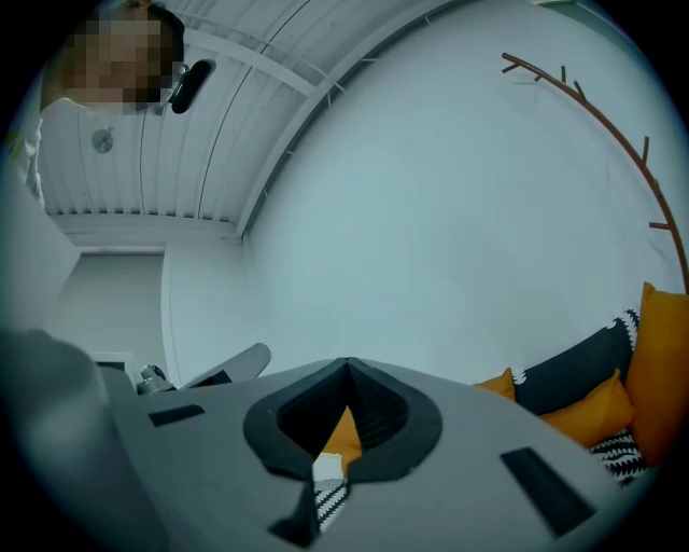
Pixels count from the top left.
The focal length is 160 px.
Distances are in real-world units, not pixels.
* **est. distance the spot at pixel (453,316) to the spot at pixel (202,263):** 2.44 m
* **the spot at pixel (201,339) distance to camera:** 1.32 m
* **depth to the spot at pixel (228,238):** 1.96 m
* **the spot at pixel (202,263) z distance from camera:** 1.61 m
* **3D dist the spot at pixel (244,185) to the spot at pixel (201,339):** 1.78 m
